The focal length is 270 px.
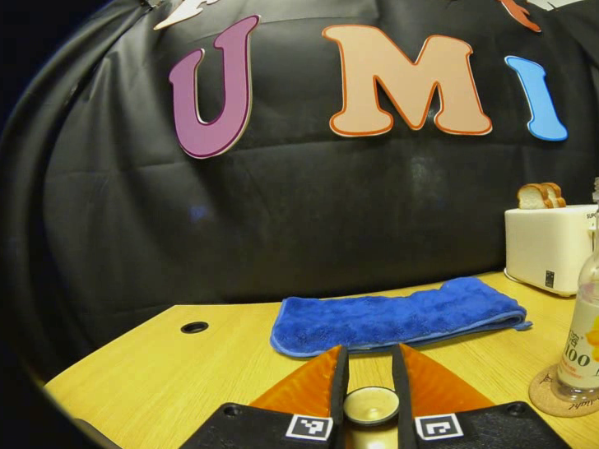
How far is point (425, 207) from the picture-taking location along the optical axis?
1.471 ft

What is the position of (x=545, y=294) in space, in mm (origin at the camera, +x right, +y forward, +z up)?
(388, 271, -132)

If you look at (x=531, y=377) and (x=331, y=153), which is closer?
(x=531, y=377)

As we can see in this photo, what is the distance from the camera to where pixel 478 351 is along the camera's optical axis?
0.202 m

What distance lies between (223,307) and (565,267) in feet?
2.060

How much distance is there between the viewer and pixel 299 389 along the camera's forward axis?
9.0 cm

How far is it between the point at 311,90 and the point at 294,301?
438 mm

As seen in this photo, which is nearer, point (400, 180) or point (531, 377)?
point (531, 377)

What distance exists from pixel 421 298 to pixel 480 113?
1.464 feet

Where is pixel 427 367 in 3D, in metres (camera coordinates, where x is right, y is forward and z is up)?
(0.056, 0.096, -0.079)

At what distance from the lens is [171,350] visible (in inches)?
12.58

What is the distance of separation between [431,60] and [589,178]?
54.4 cm

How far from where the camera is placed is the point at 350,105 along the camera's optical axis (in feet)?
1.431

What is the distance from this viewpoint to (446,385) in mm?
76

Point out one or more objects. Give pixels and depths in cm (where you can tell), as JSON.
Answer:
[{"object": "folded blue towel", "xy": [397, 319], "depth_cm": 27.5}, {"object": "teacup lid", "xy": [372, 405]}]

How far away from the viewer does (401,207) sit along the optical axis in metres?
0.456

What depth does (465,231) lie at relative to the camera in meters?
0.440

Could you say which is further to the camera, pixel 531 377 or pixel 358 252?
pixel 358 252
